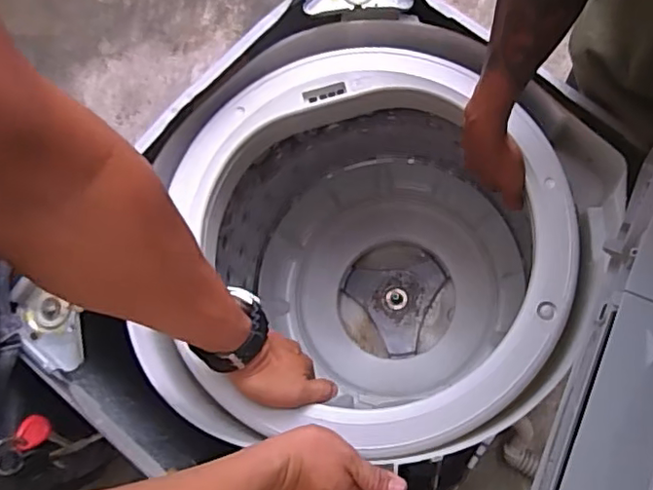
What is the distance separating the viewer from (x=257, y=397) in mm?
563

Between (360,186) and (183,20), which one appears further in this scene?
(183,20)

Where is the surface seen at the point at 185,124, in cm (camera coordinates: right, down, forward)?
(-14.5, -12.8, 65.4)

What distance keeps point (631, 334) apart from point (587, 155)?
304mm

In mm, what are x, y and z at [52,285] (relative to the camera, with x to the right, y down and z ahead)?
(-169, 26, 405)

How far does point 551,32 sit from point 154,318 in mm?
383

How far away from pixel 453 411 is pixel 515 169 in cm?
25.1

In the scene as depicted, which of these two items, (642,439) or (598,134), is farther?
(598,134)

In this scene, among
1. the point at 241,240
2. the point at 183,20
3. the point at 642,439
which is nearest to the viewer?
the point at 642,439

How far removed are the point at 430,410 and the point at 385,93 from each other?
1.124 ft

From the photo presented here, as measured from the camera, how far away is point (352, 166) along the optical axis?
1.001 metres

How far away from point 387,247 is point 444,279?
140 mm

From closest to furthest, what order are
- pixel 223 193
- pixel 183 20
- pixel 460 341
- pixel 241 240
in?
pixel 223 193, pixel 241 240, pixel 460 341, pixel 183 20

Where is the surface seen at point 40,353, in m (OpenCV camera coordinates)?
(-0.256, 0.099, 0.593)

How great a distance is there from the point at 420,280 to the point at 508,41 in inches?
24.59

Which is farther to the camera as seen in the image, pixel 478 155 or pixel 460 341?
pixel 460 341

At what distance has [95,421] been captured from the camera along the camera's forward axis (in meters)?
0.562

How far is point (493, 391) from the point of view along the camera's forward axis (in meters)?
0.547

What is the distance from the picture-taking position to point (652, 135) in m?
0.520

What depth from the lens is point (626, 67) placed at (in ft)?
1.535

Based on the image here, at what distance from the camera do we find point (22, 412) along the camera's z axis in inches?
23.55

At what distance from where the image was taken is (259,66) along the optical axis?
0.668m

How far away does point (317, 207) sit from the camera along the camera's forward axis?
42.15 inches
